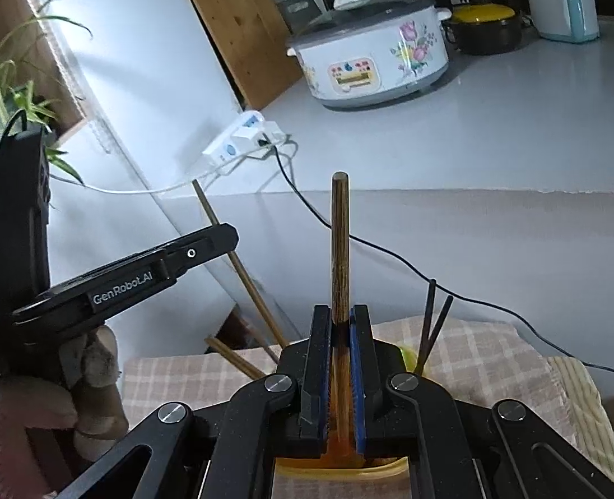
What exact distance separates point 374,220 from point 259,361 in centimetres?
26.5

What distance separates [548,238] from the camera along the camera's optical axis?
28.8 cm

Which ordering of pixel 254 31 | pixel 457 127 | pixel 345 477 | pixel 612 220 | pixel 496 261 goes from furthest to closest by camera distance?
pixel 254 31 > pixel 457 127 > pixel 496 261 > pixel 612 220 > pixel 345 477

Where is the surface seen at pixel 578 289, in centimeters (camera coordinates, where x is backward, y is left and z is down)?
(-30.7, -31.2, 5.3)

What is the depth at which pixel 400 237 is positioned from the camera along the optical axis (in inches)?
15.26

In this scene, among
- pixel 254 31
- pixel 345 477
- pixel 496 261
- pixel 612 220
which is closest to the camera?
pixel 345 477

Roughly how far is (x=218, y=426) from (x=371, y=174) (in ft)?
1.134

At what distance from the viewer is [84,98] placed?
45.1 cm

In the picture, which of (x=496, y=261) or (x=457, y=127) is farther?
(x=457, y=127)

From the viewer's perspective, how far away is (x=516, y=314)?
38.4cm

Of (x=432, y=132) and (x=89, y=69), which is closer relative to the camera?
(x=432, y=132)

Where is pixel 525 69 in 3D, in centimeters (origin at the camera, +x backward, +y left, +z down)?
(-44.3, -37.0, -30.6)

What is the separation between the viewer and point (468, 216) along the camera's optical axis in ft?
1.050

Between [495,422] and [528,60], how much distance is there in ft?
2.184

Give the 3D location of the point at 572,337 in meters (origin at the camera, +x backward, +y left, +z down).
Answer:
(-0.362, -0.361, 0.131)

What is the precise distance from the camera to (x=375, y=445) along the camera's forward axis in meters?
0.065

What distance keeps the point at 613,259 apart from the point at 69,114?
784mm

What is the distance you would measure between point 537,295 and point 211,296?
62.6 centimetres

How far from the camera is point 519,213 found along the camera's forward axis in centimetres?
28.6

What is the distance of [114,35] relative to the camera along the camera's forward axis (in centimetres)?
46.0

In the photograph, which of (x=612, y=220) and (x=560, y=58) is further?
(x=560, y=58)

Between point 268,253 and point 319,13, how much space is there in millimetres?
806

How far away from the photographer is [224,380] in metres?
0.481
